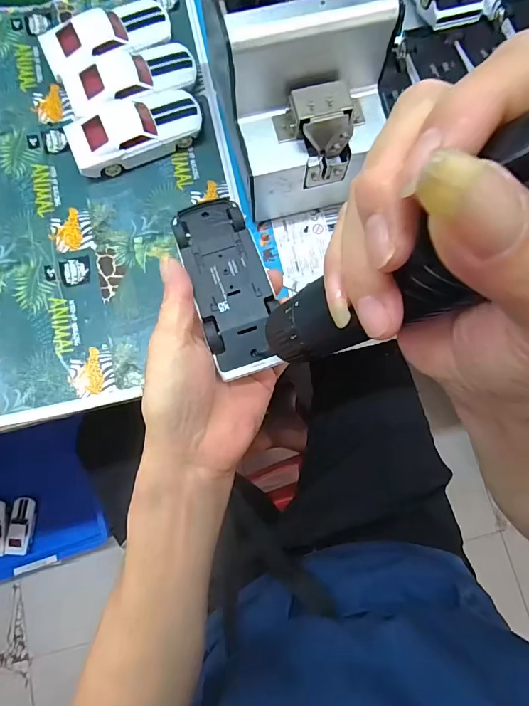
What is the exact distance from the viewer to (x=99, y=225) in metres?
0.405

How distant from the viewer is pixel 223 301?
0.872ft

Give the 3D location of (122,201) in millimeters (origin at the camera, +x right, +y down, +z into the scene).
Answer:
(-143, -153, 412)

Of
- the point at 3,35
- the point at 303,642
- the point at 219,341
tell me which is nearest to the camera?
the point at 219,341

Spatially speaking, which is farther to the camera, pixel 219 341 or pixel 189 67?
pixel 189 67

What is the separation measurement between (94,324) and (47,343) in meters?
0.047

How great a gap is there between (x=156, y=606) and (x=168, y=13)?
1.843 ft

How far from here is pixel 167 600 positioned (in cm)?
26.9

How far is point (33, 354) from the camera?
1.257ft

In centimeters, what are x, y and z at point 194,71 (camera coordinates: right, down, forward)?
(-7.1, -28.6, 41.5)

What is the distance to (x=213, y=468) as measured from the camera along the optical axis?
0.249m

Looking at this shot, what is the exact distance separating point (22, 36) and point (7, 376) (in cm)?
37.0

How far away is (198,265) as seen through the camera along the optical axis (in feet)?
0.899

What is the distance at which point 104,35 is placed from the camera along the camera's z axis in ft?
1.331

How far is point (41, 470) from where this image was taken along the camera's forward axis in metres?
1.062

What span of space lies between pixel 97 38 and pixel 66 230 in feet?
0.634

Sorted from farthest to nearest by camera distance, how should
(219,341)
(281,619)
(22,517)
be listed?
(22,517) > (281,619) > (219,341)

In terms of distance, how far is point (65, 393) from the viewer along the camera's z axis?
1.234ft

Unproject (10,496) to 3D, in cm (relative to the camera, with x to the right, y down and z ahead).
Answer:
(-64.9, 36.6, 104.2)

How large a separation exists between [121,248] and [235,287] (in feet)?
0.628

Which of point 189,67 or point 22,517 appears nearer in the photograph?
point 189,67

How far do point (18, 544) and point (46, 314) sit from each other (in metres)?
0.930

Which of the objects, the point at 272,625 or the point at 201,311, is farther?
the point at 272,625
